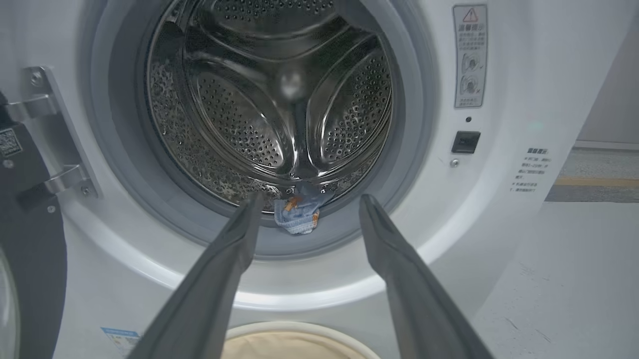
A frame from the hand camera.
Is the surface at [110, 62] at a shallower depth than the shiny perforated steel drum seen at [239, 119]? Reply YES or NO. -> YES
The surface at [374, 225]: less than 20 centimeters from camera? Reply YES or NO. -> YES
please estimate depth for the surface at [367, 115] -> 54.9 centimeters
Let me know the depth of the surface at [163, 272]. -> 32.2 centimeters
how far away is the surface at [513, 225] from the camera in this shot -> 25.9 centimeters
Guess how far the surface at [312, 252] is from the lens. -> 30.7 centimeters
